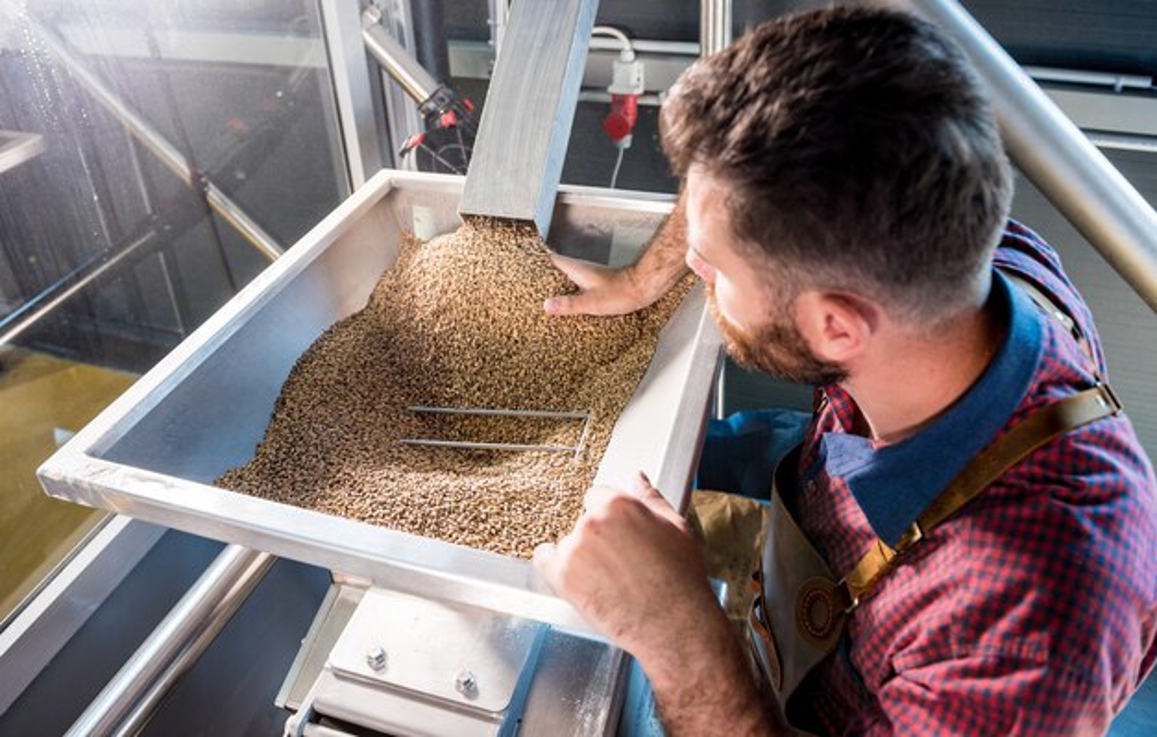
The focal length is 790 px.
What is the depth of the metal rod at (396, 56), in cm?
142.0
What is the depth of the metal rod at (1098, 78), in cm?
168.5
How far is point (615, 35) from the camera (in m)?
1.843
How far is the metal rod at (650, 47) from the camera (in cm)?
188.2
